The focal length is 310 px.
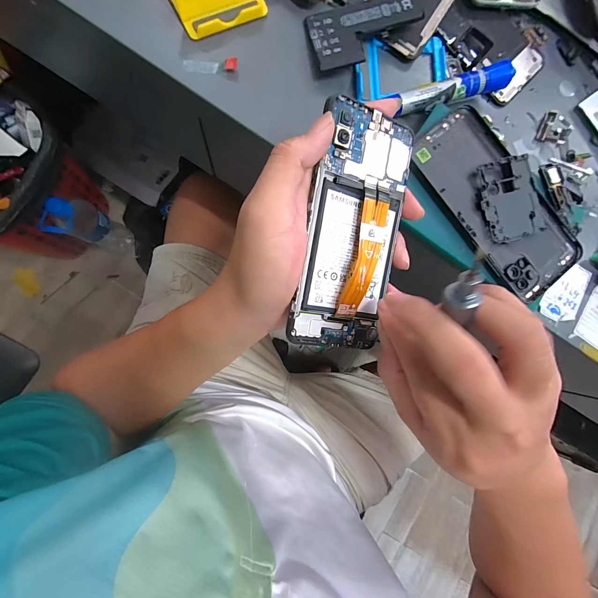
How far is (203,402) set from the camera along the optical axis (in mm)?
379

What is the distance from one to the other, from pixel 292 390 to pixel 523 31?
507 millimetres

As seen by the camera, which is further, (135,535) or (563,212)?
(563,212)

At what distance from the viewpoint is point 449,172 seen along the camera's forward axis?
0.838 feet

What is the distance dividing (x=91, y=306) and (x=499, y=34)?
37.78 inches

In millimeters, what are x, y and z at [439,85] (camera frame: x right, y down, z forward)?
(116, -176, 252)

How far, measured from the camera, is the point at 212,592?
0.195 metres

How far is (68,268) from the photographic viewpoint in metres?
0.889

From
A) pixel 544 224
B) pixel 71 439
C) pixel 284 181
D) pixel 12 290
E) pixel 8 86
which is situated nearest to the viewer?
pixel 284 181

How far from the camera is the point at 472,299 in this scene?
0.460ft

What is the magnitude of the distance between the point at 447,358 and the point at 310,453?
0.306 metres

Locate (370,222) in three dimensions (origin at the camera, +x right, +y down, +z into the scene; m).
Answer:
(0.048, -0.051, 0.203)

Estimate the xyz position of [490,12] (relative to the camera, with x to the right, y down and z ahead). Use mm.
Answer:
(181, -270, 288)

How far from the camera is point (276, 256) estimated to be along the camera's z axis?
167 mm

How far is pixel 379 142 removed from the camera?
0.205 m

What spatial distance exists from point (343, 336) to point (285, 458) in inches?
8.75

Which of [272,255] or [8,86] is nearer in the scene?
[272,255]

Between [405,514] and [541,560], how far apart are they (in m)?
0.882

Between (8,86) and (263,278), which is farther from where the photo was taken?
(8,86)

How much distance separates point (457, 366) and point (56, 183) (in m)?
0.798

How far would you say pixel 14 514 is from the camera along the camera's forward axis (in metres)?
0.160

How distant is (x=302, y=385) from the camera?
516 millimetres

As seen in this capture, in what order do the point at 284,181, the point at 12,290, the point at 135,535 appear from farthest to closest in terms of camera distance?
the point at 12,290 > the point at 135,535 > the point at 284,181
